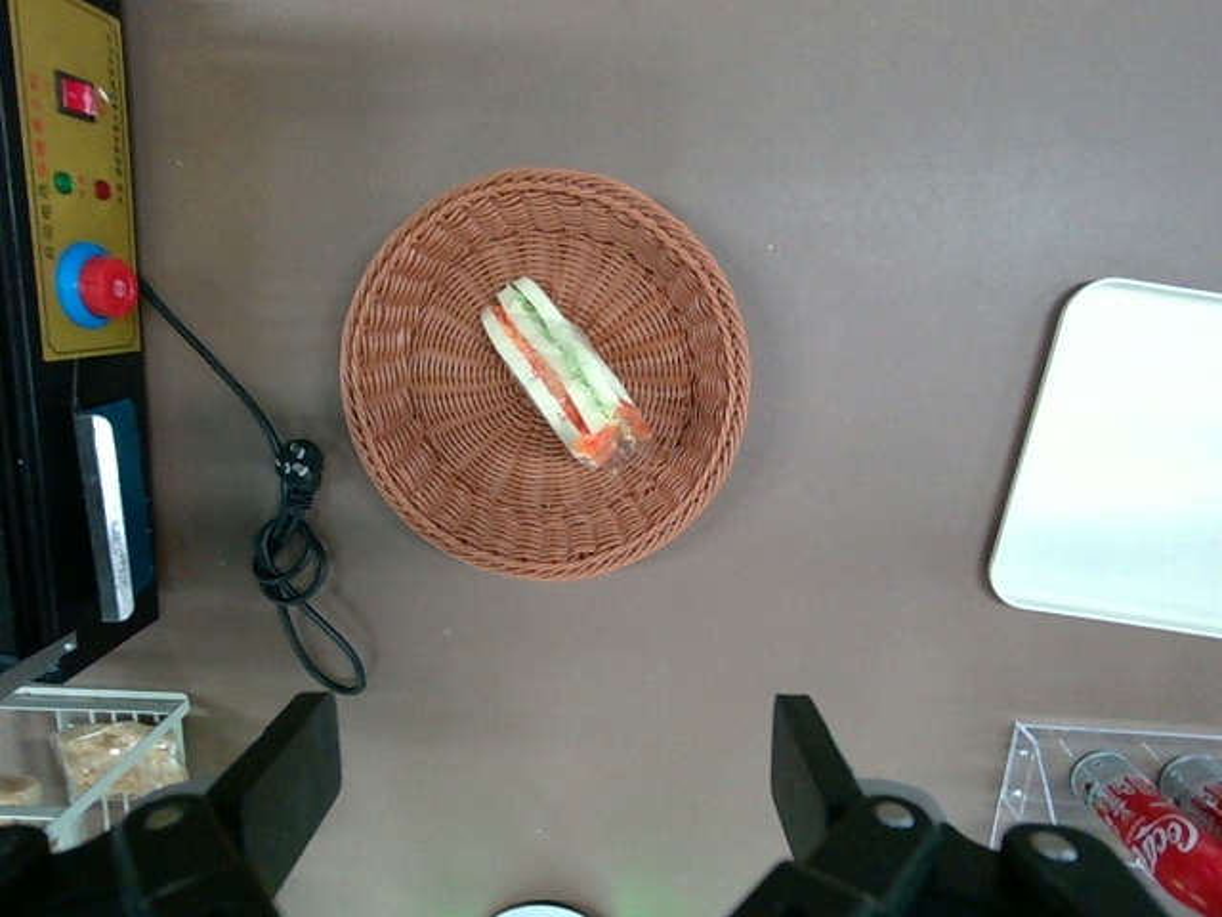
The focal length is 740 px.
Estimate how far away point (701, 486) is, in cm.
53.9
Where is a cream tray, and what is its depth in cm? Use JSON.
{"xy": [1125, 461], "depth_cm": 57.8}
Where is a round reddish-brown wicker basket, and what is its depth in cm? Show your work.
Position in the image: (421, 461)
Endpoints: (340, 375), (749, 375)
Apparent size = 749 − 340 = 409 px
True size ≈ 29.1 cm
Depth = focal length × true size ÷ apparent size = 740 × 29.1 ÷ 409 = 52.7 cm
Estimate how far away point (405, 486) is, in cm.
55.6
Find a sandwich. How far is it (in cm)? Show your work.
Position in the image: (566, 373)
Endpoints: (528, 398), (593, 350)
Apparent size = √((593 − 528)² + (398 − 350)²) = 81 px
True size ≈ 5.2 cm
Depth = focal length × true size ÷ apparent size = 740 × 5.2 ÷ 81 = 47.5 cm
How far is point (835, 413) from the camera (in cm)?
58.1
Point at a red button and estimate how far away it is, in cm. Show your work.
Position in the image: (113, 289)
Endpoints: (107, 256), (107, 318)
Apparent size = 318 − 256 = 62 px
True size ≈ 4.2 cm
Depth = focal length × true size ÷ apparent size = 740 × 4.2 ÷ 62 = 50.1 cm
